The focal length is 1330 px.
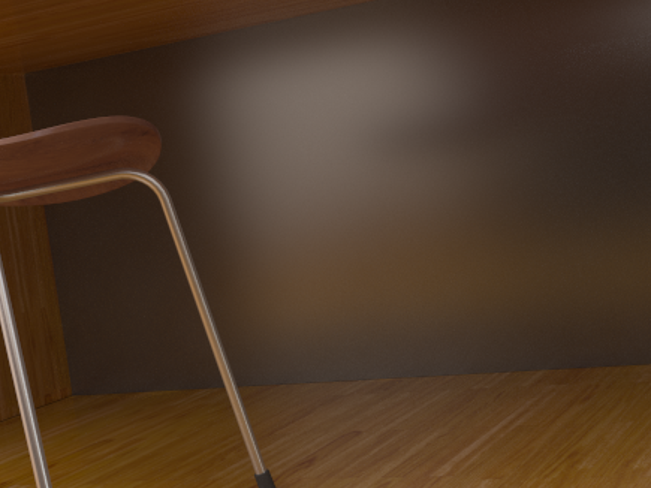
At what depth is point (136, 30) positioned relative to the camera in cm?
186

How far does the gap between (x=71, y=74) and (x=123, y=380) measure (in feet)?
1.71

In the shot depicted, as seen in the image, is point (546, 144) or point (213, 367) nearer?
point (546, 144)

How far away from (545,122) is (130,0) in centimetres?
63

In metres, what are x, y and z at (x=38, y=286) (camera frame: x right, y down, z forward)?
(-0.48, 0.07, 2.19)

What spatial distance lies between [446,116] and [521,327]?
32 cm

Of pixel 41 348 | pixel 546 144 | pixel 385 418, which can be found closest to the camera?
pixel 385 418

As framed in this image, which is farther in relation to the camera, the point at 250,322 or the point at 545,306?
the point at 250,322

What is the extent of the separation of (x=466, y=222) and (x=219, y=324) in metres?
0.44

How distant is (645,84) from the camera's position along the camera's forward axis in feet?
5.93

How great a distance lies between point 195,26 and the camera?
6.30 ft

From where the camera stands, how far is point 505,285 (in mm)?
1918

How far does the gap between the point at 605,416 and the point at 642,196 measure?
1.28ft

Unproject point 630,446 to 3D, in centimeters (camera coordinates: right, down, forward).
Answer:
(31, 21, 140)

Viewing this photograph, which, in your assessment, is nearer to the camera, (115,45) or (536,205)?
(536,205)

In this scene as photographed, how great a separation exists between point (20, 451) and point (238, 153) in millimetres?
578

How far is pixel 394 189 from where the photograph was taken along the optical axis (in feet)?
6.46

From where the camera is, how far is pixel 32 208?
2201 mm

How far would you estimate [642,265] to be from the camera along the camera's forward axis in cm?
184

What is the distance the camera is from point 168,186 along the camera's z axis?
2126 mm

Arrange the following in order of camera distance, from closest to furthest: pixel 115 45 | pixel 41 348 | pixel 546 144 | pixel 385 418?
1. pixel 385 418
2. pixel 546 144
3. pixel 115 45
4. pixel 41 348

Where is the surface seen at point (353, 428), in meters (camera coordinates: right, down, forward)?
(0.03, 0.23, 1.67)

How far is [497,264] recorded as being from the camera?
6.30 feet
